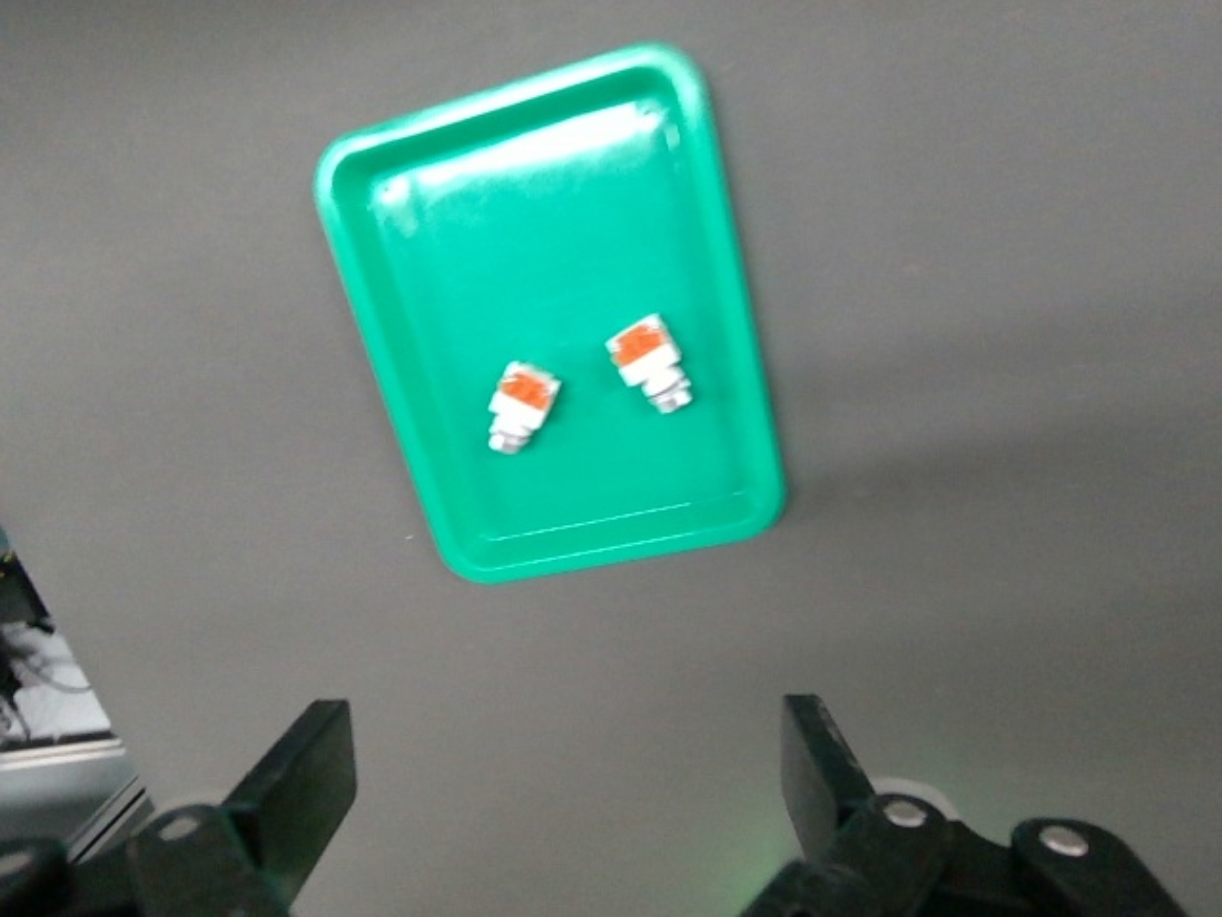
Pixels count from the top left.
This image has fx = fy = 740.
Query: The green tray: how wide in cm? Leave out the unit.
Result: 26.8
